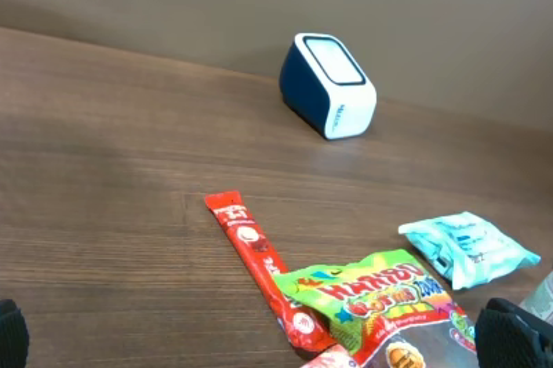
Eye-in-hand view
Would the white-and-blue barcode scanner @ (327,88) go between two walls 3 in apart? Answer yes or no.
No
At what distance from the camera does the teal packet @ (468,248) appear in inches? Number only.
15.5
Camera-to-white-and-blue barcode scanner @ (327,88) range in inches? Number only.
20.4
